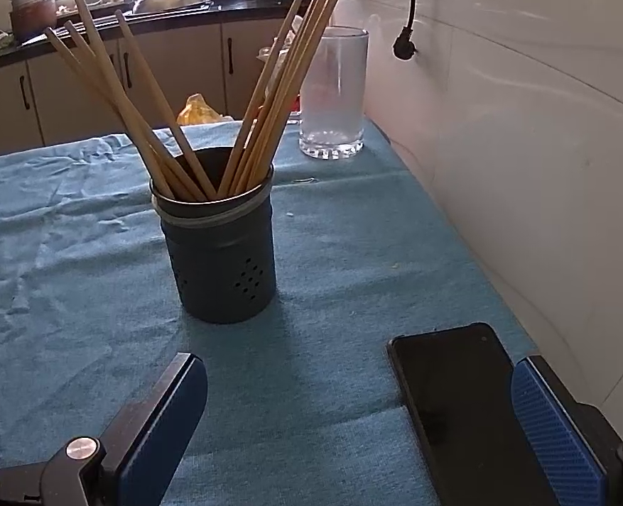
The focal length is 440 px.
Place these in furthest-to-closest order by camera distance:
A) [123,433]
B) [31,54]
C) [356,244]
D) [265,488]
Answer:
[31,54], [356,244], [265,488], [123,433]

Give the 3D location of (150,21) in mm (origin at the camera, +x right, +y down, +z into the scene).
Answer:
(-564, -771, 1259)

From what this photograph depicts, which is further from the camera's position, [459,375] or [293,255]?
[293,255]

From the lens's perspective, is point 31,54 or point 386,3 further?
point 31,54

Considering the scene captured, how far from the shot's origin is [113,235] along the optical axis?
1.279 feet

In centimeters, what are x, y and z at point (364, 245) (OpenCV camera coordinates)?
(4.6, -0.6, 37.8)

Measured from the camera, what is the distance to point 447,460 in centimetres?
20.9

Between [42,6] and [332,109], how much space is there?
1.733 metres

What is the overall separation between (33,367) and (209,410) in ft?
0.470

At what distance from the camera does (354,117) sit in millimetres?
504

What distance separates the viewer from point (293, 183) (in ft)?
1.518

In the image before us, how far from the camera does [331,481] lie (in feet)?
0.692

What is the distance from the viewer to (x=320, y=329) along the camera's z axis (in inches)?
11.89

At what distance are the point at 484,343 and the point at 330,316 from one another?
11.1 centimetres

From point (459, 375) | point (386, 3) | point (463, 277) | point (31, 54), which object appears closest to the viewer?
point (459, 375)

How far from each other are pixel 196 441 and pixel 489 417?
171 millimetres

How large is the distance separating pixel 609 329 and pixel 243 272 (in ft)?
1.086

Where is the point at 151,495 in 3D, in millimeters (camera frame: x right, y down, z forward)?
(-34, 50, 76)

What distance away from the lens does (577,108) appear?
0.340 metres

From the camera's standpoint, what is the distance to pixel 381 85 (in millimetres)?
864

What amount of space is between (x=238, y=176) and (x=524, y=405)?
0.240m

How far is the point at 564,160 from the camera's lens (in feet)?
1.225

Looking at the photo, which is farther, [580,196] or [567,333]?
[567,333]
